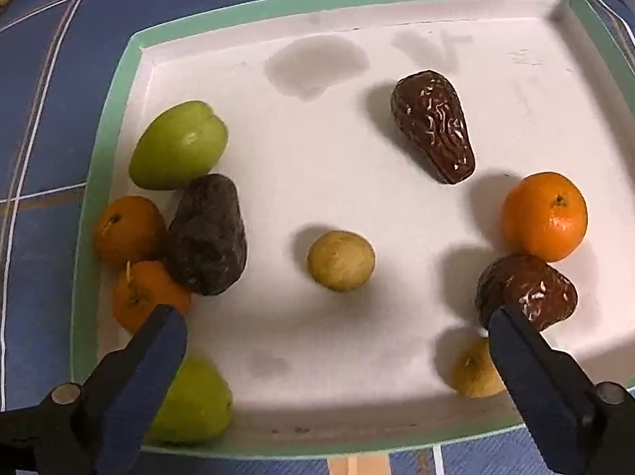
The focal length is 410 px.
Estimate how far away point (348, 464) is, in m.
0.144
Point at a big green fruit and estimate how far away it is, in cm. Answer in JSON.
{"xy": [186, 138], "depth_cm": 17.8}
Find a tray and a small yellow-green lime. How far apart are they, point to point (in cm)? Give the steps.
Tray: pixel (327, 372), depth ≈ 16.0 cm
Small yellow-green lime: pixel (338, 258), depth ≈ 15.9 cm
Offset across the image ≈ 5.0 cm
Depth offset = 16.0 - 15.9 = 0.1 cm
Straight-line distance = √(offset across the image² + depth offset²) = √(5.0² + 0.1²) = 5.0 cm
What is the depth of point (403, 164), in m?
0.197
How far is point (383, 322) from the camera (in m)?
0.166
